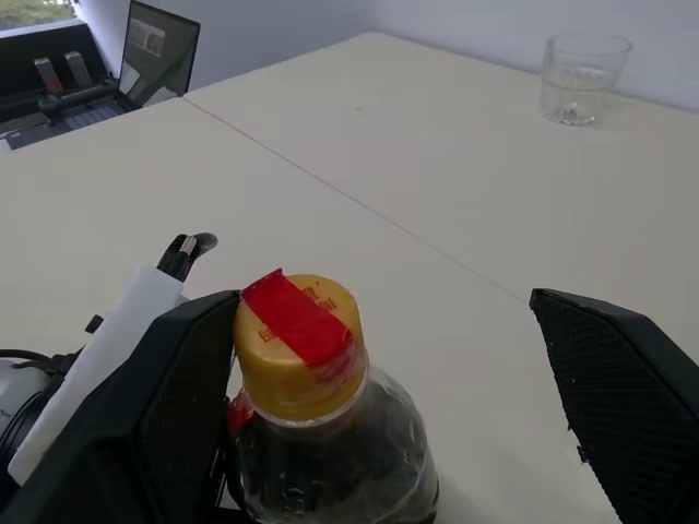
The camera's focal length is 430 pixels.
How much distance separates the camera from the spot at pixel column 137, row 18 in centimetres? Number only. 97.8
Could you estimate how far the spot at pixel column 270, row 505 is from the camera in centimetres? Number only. 10.4
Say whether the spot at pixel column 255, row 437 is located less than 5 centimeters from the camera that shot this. nope
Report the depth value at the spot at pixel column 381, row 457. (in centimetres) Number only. 10.5
